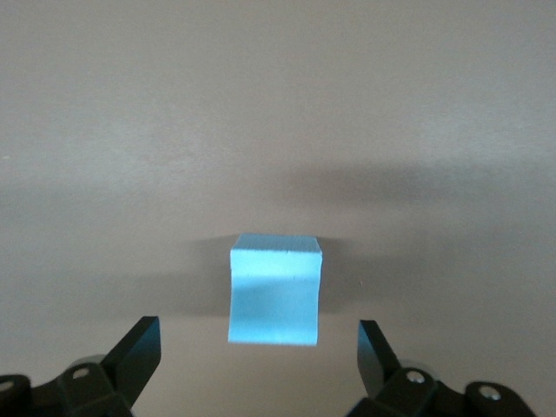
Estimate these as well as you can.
**Question:** Please give distance of the point at (295, 56) from the point at (175, 317). (Unit: m) Digits only.
**Answer:** 0.225

**Question:** Say how far the point at (24, 225) is from the point at (393, 175). (Unit: m) Digits only.
**Answer:** 0.292

**Question:** What's the length of the vector from the point at (134, 156) to the point at (134, 40) (m)? Digits only.
**Answer:** 0.086

**Question:** How far away does the point at (175, 317) sit from the point where this was shot (m)? Digits only.
**Answer:** 0.272

**Question:** What depth would a depth sensor at the camera report for the point at (82, 340) (m)? Digits only.
**Answer:** 0.273

